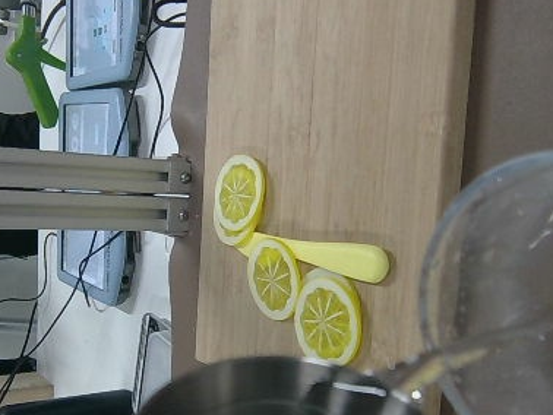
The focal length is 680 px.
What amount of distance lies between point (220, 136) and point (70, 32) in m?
0.597

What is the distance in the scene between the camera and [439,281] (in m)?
0.157

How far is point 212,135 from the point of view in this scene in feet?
1.816

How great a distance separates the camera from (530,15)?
1.177 ft

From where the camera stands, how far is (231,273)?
0.525m

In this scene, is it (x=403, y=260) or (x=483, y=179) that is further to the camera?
(x=403, y=260)

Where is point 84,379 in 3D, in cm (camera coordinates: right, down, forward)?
(-30.9, 27.6, 105.6)

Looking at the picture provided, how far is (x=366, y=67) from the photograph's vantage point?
1.385 feet

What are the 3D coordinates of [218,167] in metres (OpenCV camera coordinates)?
(-0.046, -0.032, 0.544)

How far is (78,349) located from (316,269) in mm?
751

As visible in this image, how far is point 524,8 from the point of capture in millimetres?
362

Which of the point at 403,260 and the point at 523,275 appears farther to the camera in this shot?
the point at 403,260

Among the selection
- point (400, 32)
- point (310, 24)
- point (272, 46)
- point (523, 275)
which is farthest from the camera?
point (272, 46)

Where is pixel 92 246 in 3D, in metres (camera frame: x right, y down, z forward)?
(-0.255, 0.053, 0.929)

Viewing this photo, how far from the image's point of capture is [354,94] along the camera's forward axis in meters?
0.429

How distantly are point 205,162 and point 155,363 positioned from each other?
0.343 m

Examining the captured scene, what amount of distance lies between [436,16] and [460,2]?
0.014 metres

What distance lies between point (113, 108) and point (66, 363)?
0.472m

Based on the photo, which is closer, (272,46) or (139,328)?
(272,46)

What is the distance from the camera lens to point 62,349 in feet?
3.716

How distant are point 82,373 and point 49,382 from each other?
16.0cm

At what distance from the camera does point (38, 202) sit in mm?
519

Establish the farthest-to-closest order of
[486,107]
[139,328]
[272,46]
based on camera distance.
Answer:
[139,328] > [272,46] > [486,107]
